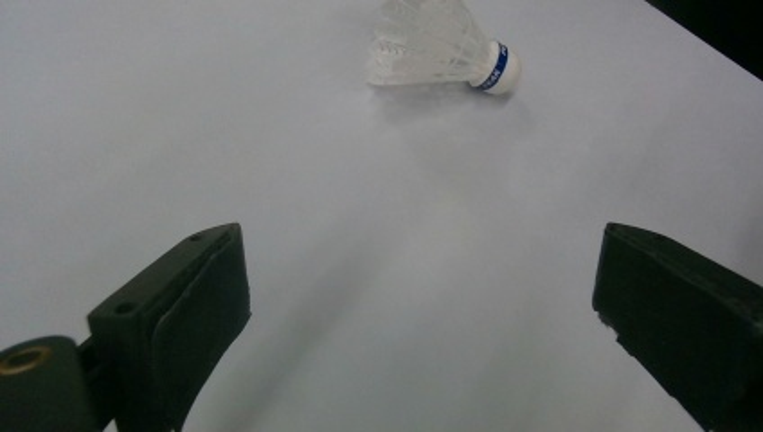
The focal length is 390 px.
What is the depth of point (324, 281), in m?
0.163
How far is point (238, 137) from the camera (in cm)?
18.3
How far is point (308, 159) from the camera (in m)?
0.186
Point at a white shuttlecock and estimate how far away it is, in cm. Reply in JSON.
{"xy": [430, 49], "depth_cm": 19.7}
